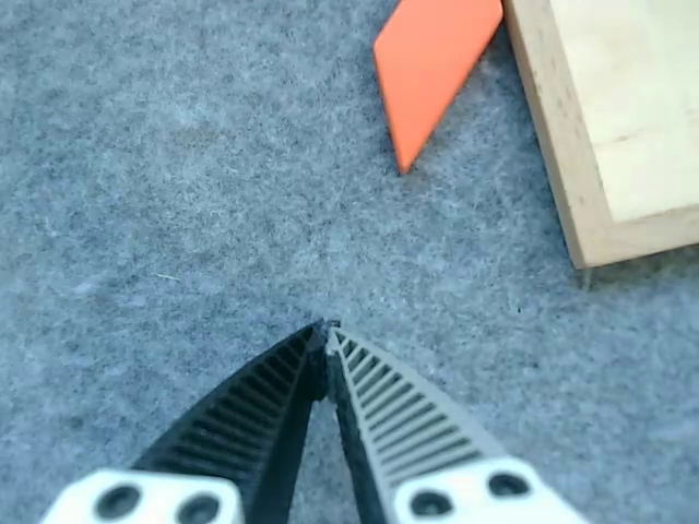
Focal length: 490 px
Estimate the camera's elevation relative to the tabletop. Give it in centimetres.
13.3 centimeters
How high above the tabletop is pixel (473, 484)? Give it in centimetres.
5.5 centimeters
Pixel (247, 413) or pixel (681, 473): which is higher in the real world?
pixel (247, 413)
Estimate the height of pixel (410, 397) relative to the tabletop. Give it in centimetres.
3.5 centimeters
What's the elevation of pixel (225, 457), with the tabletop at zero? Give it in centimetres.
4.9 centimeters
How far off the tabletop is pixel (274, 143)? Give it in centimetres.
0.0 centimeters
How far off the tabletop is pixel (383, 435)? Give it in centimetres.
4.4 centimeters
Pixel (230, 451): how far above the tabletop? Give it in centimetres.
4.7 centimeters
